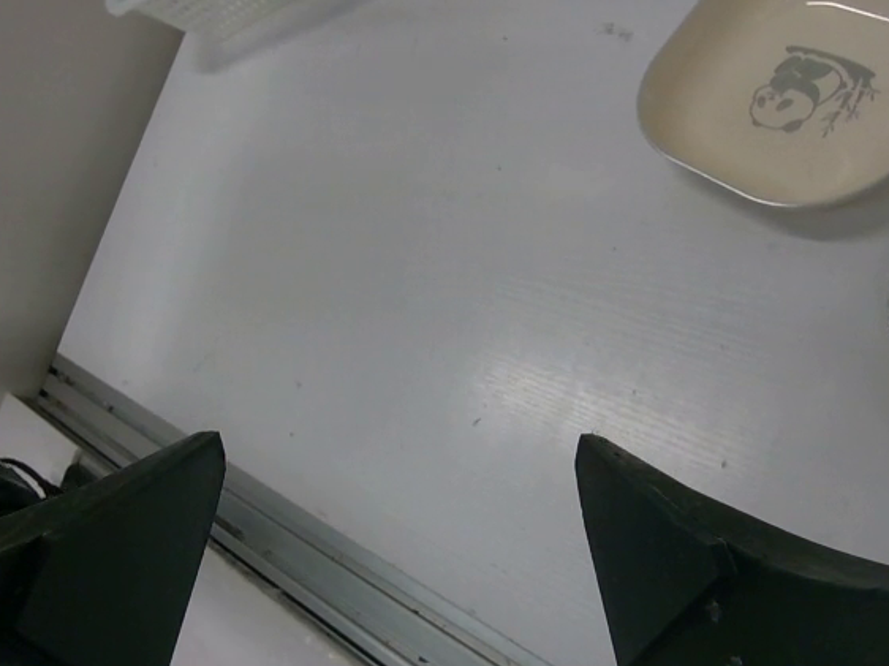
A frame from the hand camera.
how far sideways is the cream rounded-square plate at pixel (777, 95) from the tool tip
Give it in inches. Roughly is fine. Leave out the unit. Positive means right. 8
Along the approach axis only, how far from the fingertips to the cream rounded-square plate (inches)? Roughly is fine. Leave out the unit. 10
